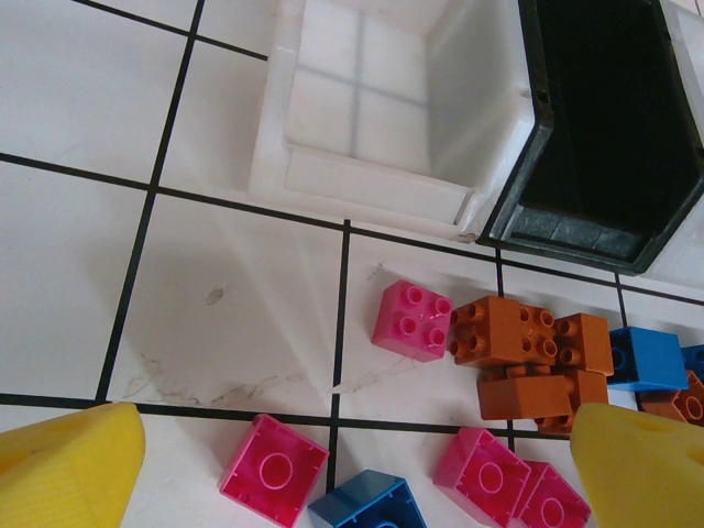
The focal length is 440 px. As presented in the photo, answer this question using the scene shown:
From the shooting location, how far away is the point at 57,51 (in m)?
0.21

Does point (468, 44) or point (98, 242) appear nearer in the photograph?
point (98, 242)

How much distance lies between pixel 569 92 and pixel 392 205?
22.0cm

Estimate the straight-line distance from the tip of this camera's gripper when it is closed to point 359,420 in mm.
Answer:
120

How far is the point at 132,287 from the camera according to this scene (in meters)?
0.19

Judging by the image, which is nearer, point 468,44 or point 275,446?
point 275,446

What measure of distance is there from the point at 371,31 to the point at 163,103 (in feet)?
0.49

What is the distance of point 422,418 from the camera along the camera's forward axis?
0.717ft

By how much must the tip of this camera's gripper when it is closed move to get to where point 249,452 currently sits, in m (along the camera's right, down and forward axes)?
(-0.041, 0.039, 0.075)

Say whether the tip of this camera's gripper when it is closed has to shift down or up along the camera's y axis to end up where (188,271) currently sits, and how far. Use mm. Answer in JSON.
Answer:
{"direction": "up", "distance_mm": 32}

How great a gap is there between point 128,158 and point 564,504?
270mm

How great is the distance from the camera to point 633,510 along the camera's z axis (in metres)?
0.08

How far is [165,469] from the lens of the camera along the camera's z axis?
0.571ft

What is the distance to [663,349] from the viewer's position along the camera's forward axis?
0.817ft

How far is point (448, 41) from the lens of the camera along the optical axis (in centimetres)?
28.0

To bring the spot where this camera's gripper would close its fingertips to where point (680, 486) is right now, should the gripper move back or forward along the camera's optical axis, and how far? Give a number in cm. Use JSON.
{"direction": "back", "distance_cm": 2.8}

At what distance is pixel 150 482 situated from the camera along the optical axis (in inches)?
6.72

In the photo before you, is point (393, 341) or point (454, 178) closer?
point (393, 341)

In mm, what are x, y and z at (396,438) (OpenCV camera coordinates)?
(23, 83, 211)

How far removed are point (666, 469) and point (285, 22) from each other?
18.0 cm

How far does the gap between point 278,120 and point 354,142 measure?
0.09m

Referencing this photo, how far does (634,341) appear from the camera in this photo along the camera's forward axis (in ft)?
0.80

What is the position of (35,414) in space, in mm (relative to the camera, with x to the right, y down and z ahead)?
(-121, 57, 165)

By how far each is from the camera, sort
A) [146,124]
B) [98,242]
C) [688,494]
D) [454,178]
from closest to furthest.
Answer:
[688,494] → [98,242] → [146,124] → [454,178]

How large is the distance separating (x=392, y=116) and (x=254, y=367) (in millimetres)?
175

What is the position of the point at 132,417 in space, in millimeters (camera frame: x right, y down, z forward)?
(-46, 32, 91)

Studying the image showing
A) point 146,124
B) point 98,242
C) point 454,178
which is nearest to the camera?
point 98,242
